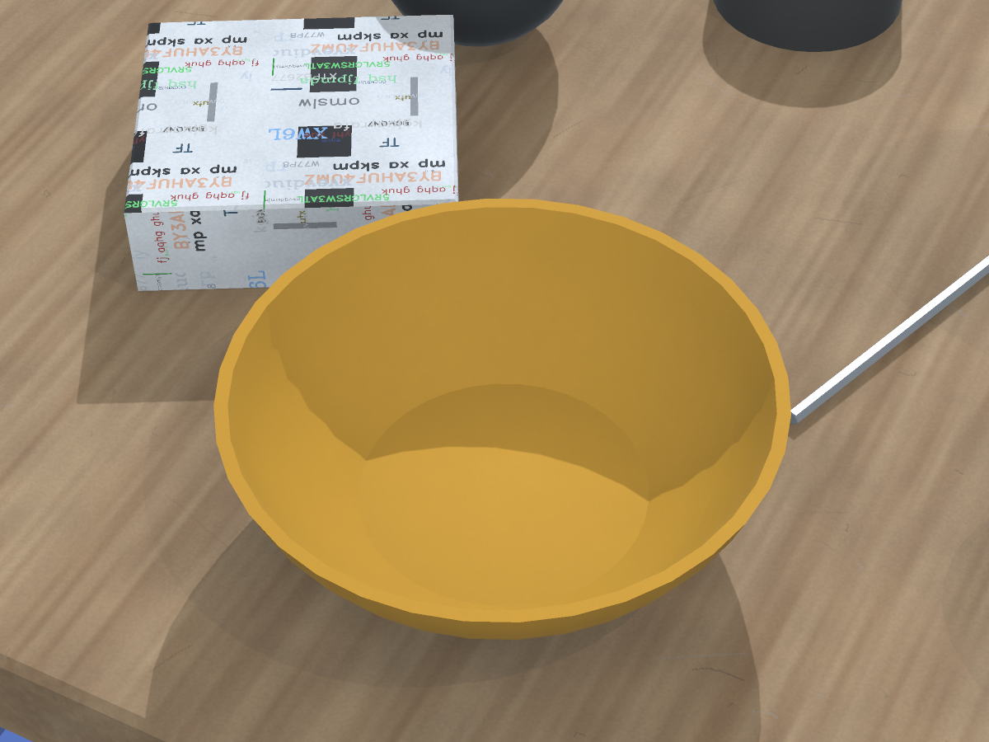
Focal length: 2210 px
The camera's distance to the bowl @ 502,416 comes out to 20.2 inches.
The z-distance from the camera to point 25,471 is 20.0 inches.
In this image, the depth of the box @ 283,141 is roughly 21.5 inches.
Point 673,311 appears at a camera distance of 20.0 inches.
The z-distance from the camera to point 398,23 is 22.7 inches.
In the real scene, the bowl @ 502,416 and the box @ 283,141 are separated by 3.6 inches, point to point.
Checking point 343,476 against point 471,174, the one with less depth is point 343,476.
